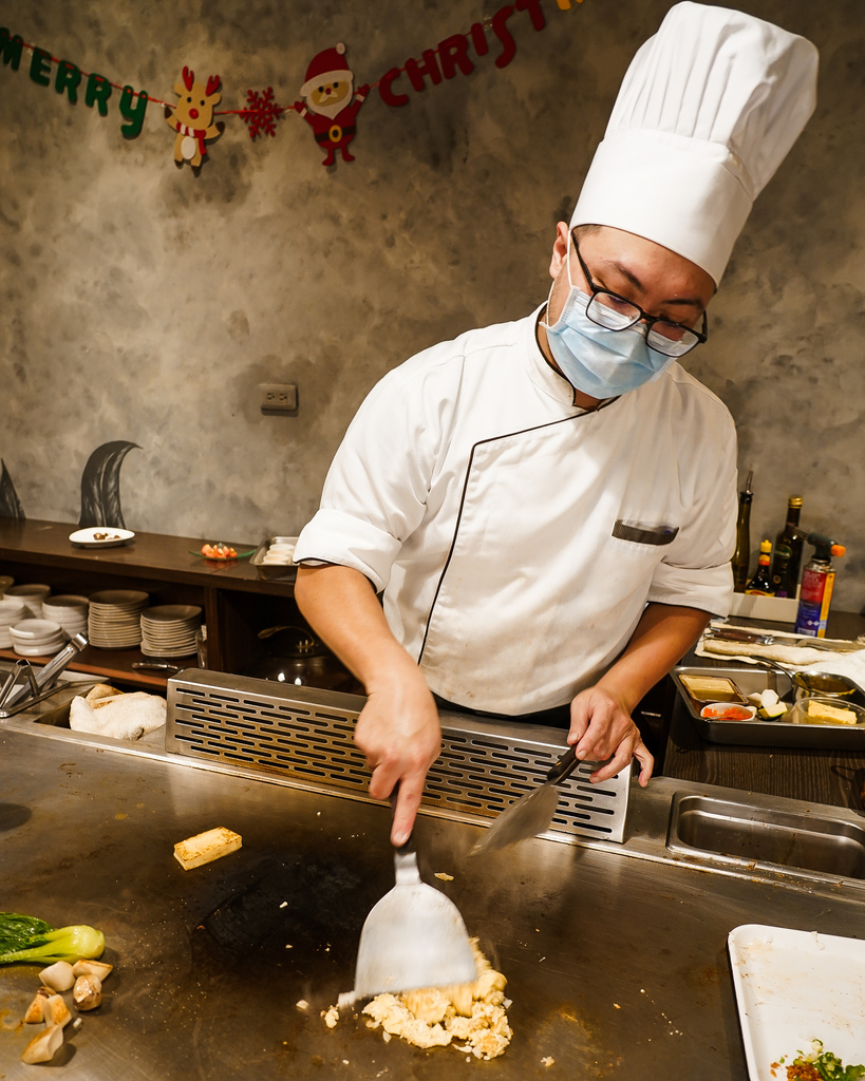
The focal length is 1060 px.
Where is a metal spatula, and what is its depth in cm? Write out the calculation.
Location: (411, 937)
Edges: (394, 799), (396, 993)
Size in the image = √((396 - 394)² + (993 - 799)²) = 194 px
Real size ≈ 18.2 cm
Distance from the camera = focal length × real size / size in the image = 1060 × 18.2 / 194 = 99.4 cm
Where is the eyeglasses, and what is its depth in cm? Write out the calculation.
Location: (634, 315)
Edges: (575, 250), (692, 348)
Size in the image = √((692 - 575)² + (348 - 250)²) = 153 px
Real size ≈ 17.0 cm
Distance from the camera = focal length × real size / size in the image = 1060 × 17.0 / 153 = 117.8 cm
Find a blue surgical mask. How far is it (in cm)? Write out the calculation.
Location: (599, 351)
Edges: (547, 307), (642, 383)
Size in the image = √((642 - 547)² + (383 - 307)²) = 122 px
Real size ≈ 14.0 cm
Distance from the camera = focal length × real size / size in the image = 1060 × 14.0 / 122 = 121.6 cm
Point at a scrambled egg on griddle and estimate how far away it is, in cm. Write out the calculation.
Location: (449, 1015)
Edges: (327, 1021), (503, 1009)
Size in the image = √((503 - 327)² + (1021 - 1009)²) = 176 px
Real size ≈ 15.9 cm
Distance from the camera = focal length × real size / size in the image = 1060 × 15.9 / 176 = 95.8 cm
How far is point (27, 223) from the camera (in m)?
2.877
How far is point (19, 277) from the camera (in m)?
2.927
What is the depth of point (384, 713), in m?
1.067
